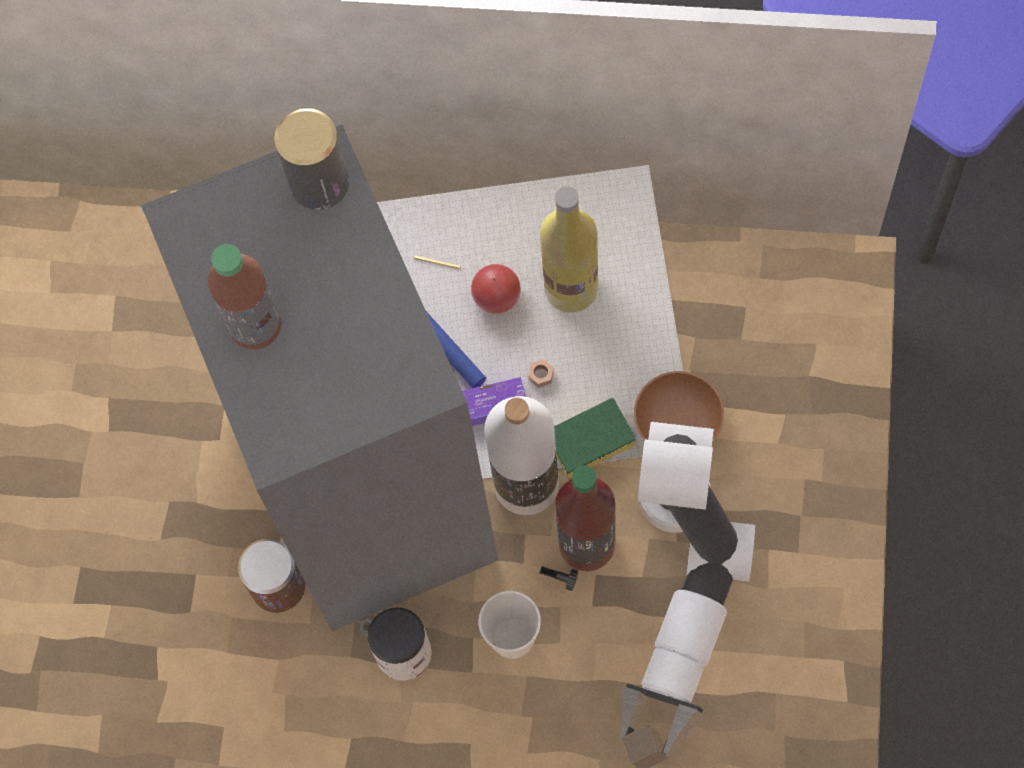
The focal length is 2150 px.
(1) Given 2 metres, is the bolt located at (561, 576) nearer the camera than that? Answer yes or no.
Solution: No
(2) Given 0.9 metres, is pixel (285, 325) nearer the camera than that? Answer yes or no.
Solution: No
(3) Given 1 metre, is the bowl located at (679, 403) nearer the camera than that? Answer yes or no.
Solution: No
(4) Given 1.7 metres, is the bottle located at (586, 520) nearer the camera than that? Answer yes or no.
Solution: No
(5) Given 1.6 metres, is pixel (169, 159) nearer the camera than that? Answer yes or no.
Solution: No
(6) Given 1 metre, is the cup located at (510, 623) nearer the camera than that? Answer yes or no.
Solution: No
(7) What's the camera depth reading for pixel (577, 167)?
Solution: About 3.27 metres
